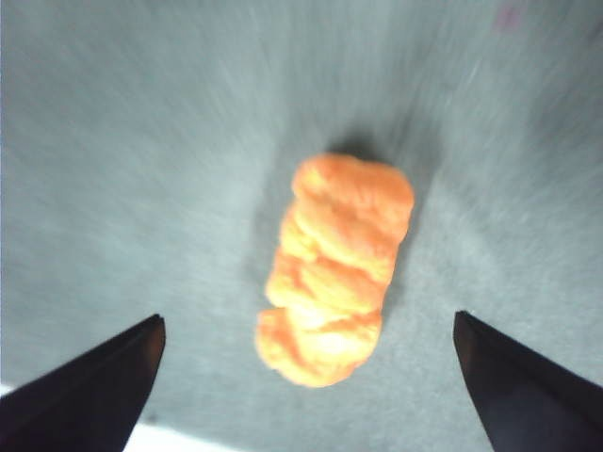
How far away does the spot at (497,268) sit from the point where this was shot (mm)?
The depth is 206mm.
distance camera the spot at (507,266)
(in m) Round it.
0.20m, roughly.
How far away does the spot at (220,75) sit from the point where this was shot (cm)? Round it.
Looks like 22cm.
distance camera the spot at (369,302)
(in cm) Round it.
18cm or so.
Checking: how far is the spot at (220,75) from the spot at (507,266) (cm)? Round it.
Just about 17cm.
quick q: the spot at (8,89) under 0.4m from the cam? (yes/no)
yes
